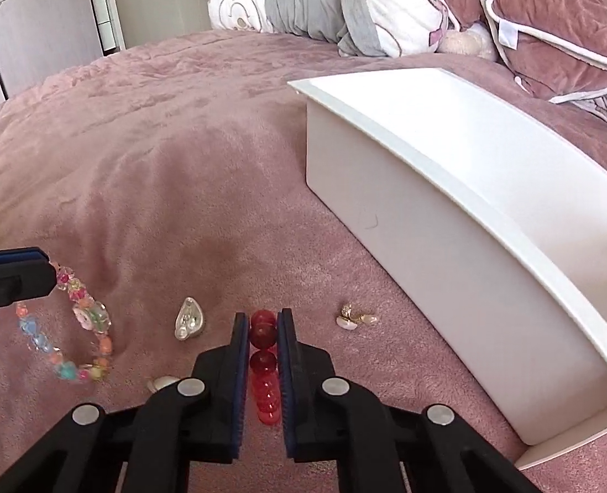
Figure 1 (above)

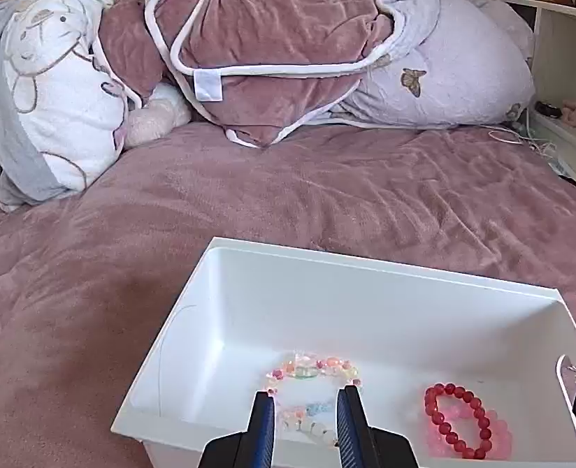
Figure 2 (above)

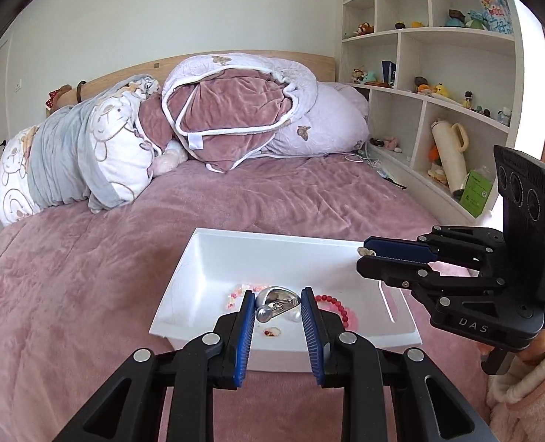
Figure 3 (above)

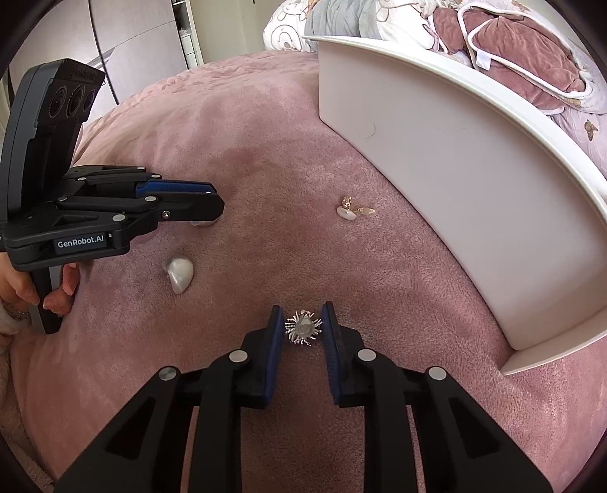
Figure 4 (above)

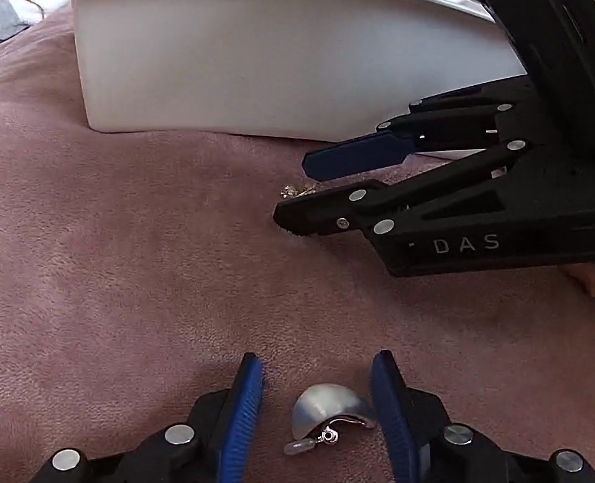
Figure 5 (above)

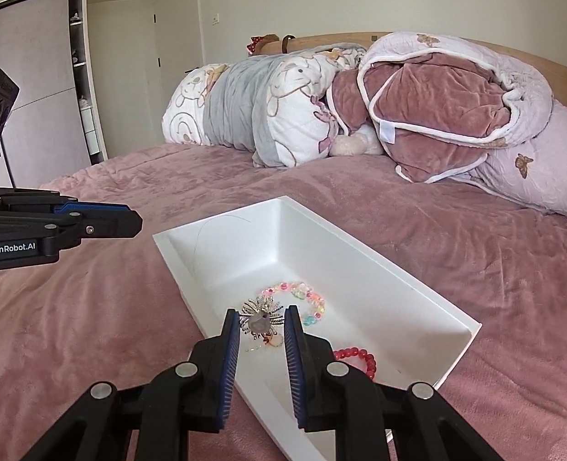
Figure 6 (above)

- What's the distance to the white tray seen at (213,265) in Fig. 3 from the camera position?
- 0.35 metres
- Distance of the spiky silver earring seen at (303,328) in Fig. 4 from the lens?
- 0.11 metres
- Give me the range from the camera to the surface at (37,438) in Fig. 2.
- 0.23 metres
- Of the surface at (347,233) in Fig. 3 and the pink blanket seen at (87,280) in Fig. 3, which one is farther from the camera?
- the surface at (347,233) in Fig. 3
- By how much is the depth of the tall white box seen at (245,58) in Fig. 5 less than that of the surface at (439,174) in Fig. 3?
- 0.46 metres
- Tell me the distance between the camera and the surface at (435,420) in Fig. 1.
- 0.07 metres
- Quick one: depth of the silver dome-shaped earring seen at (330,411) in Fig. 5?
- 0.10 metres
